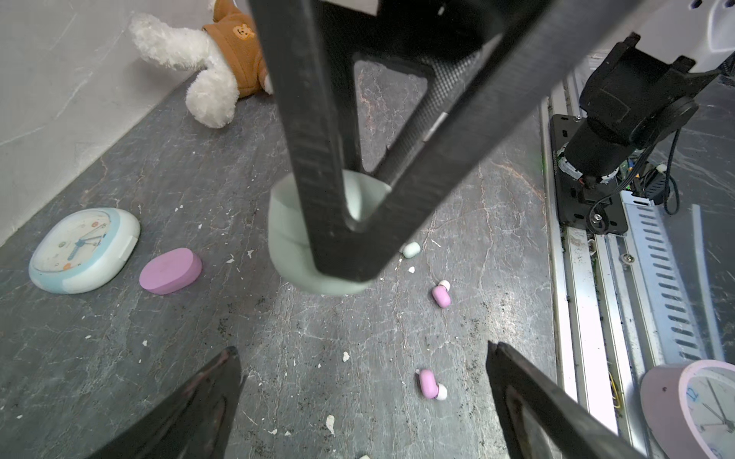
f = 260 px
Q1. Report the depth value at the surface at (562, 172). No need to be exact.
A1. 35 centimetres.

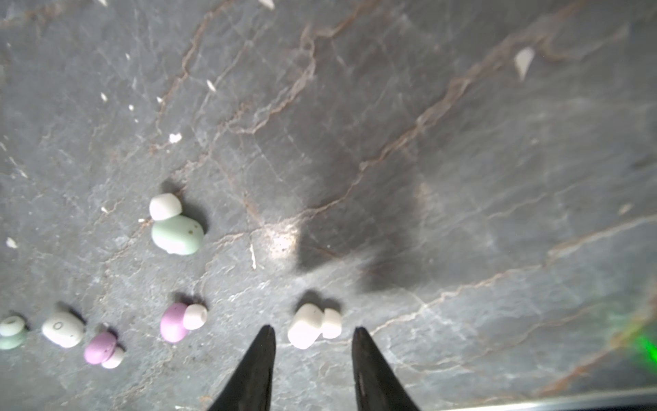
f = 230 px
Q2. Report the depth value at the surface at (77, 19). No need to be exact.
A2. 8 centimetres.

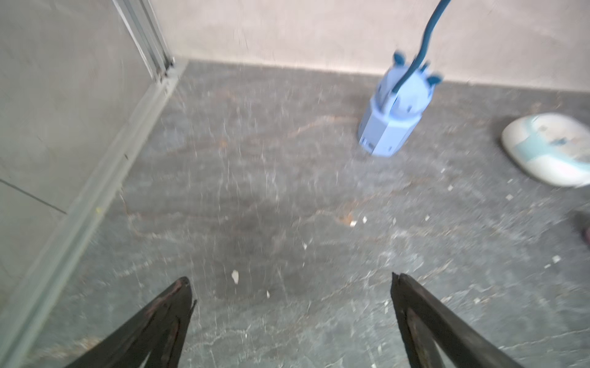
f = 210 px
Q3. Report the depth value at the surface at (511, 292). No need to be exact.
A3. 20 centimetres.

